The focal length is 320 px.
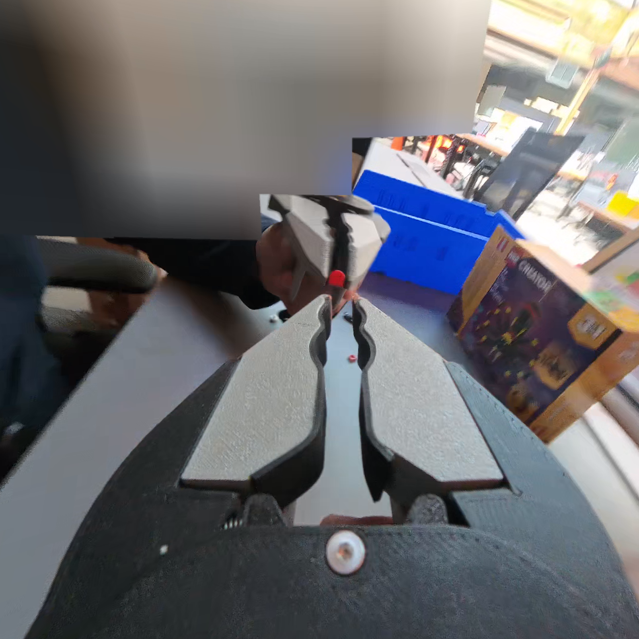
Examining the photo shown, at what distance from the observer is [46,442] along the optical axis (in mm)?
221

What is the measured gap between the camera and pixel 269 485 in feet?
0.21

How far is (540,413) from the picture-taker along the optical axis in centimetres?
27.5

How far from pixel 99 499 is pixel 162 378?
231 millimetres

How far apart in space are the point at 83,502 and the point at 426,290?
0.47 meters

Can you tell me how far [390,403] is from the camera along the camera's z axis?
79 millimetres

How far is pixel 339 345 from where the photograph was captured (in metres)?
0.36

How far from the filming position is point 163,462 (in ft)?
0.23

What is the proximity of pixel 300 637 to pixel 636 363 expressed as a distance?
324 millimetres

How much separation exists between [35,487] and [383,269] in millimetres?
444

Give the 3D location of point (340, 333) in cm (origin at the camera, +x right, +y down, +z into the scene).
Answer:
(2.8, 1.7, 37.4)

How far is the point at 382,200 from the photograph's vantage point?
63.0 cm

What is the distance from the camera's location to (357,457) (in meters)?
0.25

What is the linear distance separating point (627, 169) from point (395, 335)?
5802mm

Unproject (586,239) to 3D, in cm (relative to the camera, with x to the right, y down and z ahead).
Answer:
(219.1, -65.2, 248.6)

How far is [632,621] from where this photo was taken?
0.04 meters

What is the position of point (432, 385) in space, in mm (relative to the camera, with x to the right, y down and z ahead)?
(31, 18, 84)
